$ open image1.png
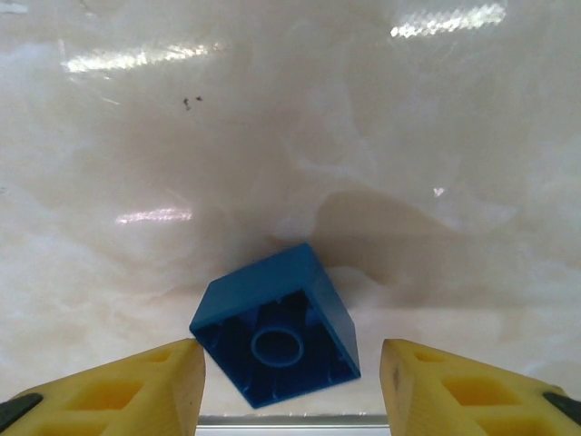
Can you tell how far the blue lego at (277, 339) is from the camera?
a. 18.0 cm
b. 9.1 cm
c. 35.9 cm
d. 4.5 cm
b

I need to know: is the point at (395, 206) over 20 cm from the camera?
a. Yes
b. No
b

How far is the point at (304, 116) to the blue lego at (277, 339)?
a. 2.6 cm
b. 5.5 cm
b

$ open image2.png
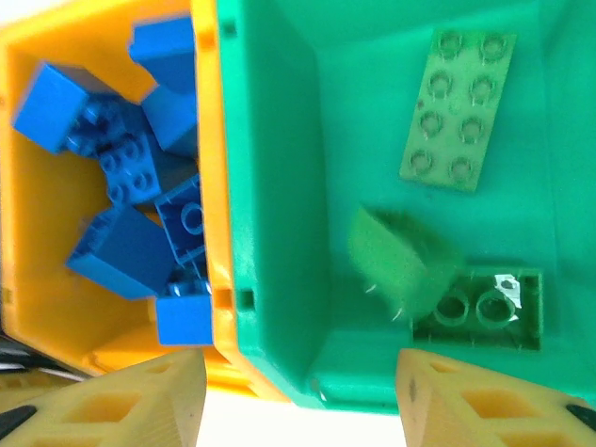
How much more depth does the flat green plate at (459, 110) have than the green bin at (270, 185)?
2.1 cm

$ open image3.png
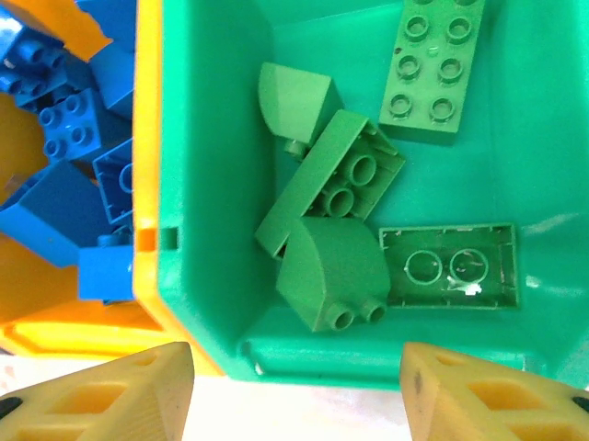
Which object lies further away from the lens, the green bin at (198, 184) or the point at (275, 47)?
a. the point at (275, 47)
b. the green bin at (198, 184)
a

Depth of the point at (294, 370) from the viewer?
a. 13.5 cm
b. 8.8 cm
a

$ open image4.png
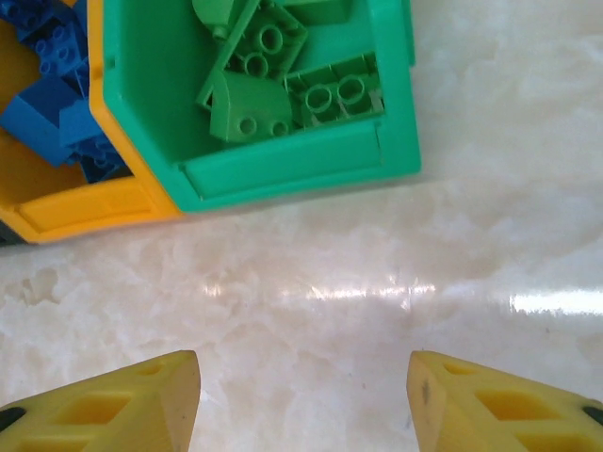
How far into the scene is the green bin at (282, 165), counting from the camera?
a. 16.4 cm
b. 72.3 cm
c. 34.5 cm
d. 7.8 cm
a

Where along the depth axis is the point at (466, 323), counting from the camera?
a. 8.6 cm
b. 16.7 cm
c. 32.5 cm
b

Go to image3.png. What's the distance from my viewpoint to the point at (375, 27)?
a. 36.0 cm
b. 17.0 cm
b

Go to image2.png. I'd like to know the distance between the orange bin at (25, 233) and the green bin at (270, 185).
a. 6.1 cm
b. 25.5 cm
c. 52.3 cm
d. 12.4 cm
d

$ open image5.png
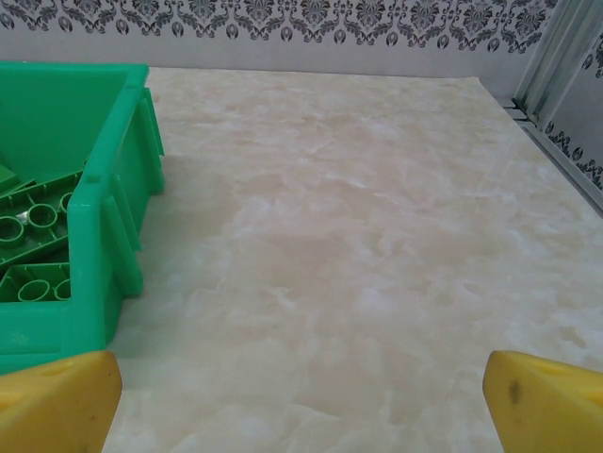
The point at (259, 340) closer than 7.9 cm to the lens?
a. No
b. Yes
a

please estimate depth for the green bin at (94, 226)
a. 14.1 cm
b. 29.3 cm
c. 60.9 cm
a

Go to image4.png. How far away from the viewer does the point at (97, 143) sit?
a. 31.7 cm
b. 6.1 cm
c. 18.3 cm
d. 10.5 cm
c

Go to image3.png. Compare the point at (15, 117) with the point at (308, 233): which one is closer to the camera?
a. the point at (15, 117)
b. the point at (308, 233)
b

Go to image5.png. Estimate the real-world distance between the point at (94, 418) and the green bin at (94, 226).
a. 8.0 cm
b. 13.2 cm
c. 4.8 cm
a

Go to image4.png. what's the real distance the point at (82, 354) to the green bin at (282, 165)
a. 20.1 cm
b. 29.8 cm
a

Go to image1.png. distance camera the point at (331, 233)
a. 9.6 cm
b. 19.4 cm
a

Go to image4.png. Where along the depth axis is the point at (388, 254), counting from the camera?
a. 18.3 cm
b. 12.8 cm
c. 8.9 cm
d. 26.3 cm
a

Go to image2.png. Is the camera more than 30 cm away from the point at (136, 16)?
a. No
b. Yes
a

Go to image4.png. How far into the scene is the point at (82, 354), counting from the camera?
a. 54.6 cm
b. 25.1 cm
b

